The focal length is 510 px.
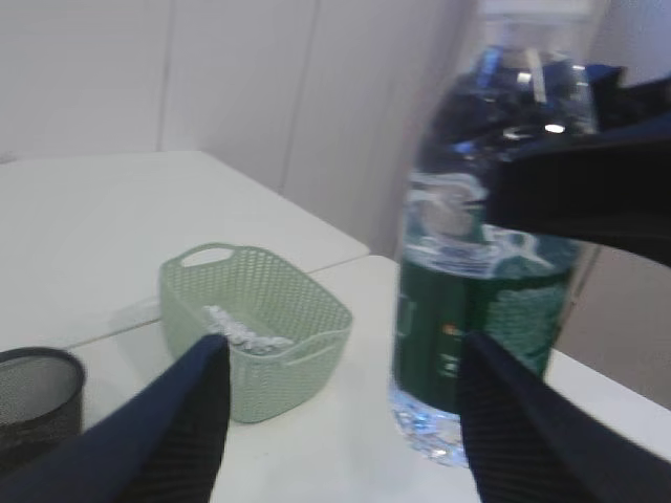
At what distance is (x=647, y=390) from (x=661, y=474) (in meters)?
1.762

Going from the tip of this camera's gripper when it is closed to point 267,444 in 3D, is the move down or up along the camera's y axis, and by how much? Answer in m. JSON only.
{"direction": "down", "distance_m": 0.168}

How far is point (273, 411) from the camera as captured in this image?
511 mm

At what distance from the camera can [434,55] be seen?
1637mm

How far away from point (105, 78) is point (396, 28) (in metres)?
0.813

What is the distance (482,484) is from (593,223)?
0.069 metres

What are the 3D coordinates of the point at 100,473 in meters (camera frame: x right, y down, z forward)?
(-0.031, 0.031, 0.068)

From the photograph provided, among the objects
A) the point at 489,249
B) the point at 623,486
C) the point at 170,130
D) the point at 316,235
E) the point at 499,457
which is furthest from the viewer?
the point at 170,130

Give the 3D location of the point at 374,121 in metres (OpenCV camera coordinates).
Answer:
(0.121, -0.353, 1.607)

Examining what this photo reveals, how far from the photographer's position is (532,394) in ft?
0.293

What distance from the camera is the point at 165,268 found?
572 mm

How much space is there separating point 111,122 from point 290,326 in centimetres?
67.4

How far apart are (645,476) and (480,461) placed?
4.3cm

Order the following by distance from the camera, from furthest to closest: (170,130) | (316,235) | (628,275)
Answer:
(628,275)
(170,130)
(316,235)

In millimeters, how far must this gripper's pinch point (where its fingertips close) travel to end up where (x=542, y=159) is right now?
75

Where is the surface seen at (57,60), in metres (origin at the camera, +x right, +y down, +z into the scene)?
(-0.501, -0.313, 0.935)

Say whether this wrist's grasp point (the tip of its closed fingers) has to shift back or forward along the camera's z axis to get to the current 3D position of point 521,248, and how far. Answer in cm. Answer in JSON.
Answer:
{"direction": "forward", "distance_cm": 3.6}

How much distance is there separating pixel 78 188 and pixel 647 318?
58.92 inches

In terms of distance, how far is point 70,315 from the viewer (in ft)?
1.992

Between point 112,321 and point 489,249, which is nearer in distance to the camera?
point 489,249

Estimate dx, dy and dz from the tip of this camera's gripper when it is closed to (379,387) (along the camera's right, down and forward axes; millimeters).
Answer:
(47, 145, 476)

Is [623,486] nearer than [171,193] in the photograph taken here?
Yes

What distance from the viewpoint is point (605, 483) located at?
0.065 metres

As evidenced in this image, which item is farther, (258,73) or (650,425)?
(258,73)

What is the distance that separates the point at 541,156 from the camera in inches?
5.37

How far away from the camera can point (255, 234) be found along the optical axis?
90.0cm

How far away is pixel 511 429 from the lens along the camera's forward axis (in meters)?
0.090
